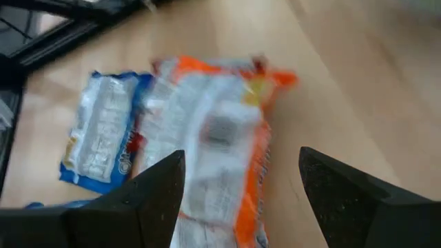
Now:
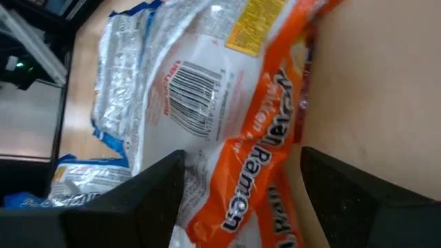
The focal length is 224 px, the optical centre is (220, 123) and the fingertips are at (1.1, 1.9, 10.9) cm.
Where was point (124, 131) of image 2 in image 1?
[110, 175]
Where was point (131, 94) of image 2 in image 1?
[120, 144]
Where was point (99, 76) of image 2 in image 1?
[80, 125]
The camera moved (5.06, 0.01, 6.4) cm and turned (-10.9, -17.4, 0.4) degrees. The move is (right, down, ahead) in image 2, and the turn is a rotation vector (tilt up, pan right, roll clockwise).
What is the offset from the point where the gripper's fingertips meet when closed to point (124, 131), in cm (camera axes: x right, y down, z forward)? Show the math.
Match in image 1: (110, 175)
Lens distortion: small
Without the rotation = (110, 175) rotated by (10.9, 17.4, -0.4) degrees = (187, 129)
Parallax in x = 187 - 124 = 63 px
Pixels from centre = 187 - 220 = -33 px
Depth = (focal length × move right - pixels from centre × move ahead) / parallax = (224 × 5.06 - (-33) × 6.4) / 63 = (1133.44 - (-211.2)) / 63 = 1344.64 / 63 = 21.3 cm
Right of the camera = (x - centre x) × depth / focal length = (124 - 220) × 21.3 / 224 = -9.1 cm
Down from the camera = (y - centre y) × depth / focal length = (131 - 123) × 21.3 / 224 = 0.8 cm
Offset = (right, down, depth) - fingertips = (-9.1, 0.8, 21.3) - (1.1, 1.9, 10.9) = (-10.2, -1.1, 10.4) cm
If I closed now, would that point be between the fingertips? no
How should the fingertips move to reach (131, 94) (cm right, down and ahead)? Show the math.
Match in image 1: (120, 144)
Lens distortion: small
Without the rotation = (120, 144) rotated by (10.9, 17.4, -0.4) degrees = (194, 101)
Parallax in x = 194 - 131 = 63 px
Pixels from centre = 194 - 220 = -26 px
Depth = (focal length × move right - pixels from centre × move ahead) / parallax = (224 × 5.06 - (-26) × 6.4) / 63 = (1133.44 - (-166.4)) / 63 = 1299.84 / 63 = 20.6 cm
Right of the camera = (x - centre x) × depth / focal length = (131 - 220) × 20.6 / 224 = -8.2 cm
Down from the camera = (y - centre y) × depth / focal length = (94 - 123) × 20.6 / 224 = -2.7 cm
Offset = (right, down, depth) - fingertips = (-8.2, -2.7, 20.6) - (1.1, 1.9, 10.9) = (-9.3, -4.6, 9.7) cm
If I closed now, would that point be between the fingertips? no
